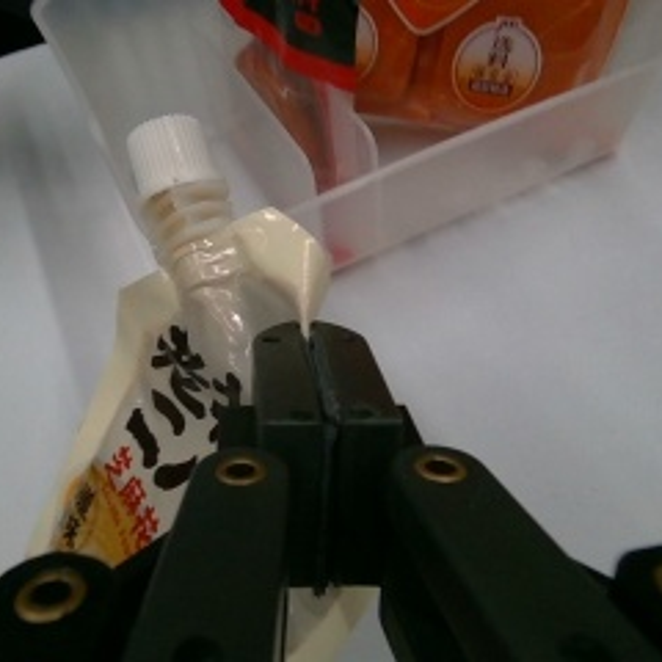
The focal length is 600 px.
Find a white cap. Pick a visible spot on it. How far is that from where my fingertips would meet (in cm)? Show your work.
Where the fingertips would meet: pixel (303, 366), depth ≈ 11.2 cm
White cap: pixel (164, 144), depth ≈ 15.3 cm
Ahead = object depth - fingertip depth = 15.3 - 11.2 = 4.1 cm
Right of the fingertips ≈ -3.2 cm
Down from the fingertips ≈ -5.4 cm
Straight-line distance = sqrt(ahead^2 + right^2 + down^2) = sqrt(4.1^2 + (-3.2)^2 + (-5.4)^2) = 7.5 cm
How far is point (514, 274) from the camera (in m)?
0.241
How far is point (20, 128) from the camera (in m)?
0.358
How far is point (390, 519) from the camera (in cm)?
7.3
